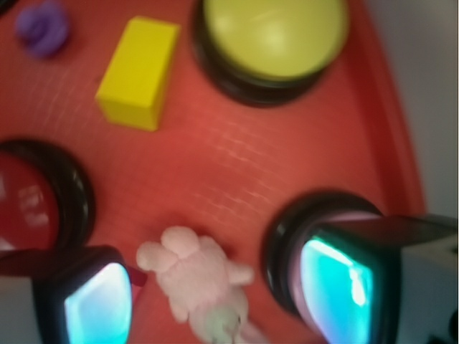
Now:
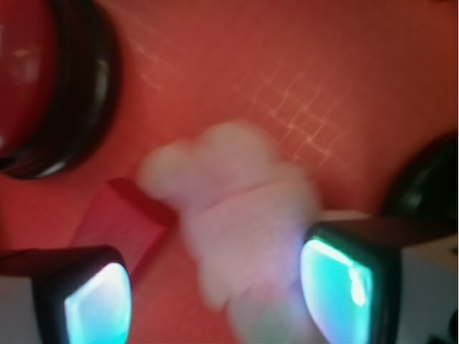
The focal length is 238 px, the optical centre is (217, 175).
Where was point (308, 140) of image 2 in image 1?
[215, 218]
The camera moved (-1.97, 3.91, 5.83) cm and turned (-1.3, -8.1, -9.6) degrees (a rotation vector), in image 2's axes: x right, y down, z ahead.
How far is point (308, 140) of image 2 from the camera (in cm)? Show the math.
Same point in image 1: (215, 218)
Lens distortion: small
Without the rotation = (215, 218) rotated by (1.3, 8.1, 9.6) degrees = (242, 215)
Shift in y = 215 - 140 = 75 px
Pixels from centre = 215 - 175 = 40 px
Depth = (focal length * move down - pixels from centre * move ahead) / shift = (238 * 3.91 - 40 * 5.83) / 75 = (930.58 - 233.2) / 75 = 697.38 / 75 = 9.3 cm
